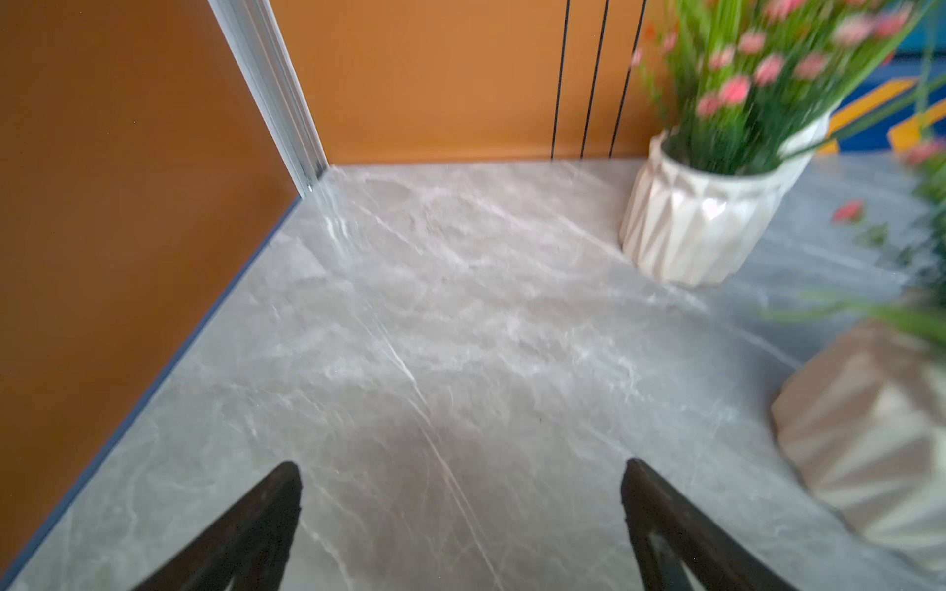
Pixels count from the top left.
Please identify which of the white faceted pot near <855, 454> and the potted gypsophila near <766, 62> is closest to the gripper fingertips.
The white faceted pot.
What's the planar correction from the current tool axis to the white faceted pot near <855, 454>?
16.8 cm right / 3.5 cm down.
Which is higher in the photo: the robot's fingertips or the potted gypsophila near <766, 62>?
The potted gypsophila near <766, 62>.
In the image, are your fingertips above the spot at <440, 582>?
Yes.
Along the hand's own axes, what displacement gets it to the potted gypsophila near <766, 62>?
14.7 cm right / 10.8 cm up / 12.7 cm forward.
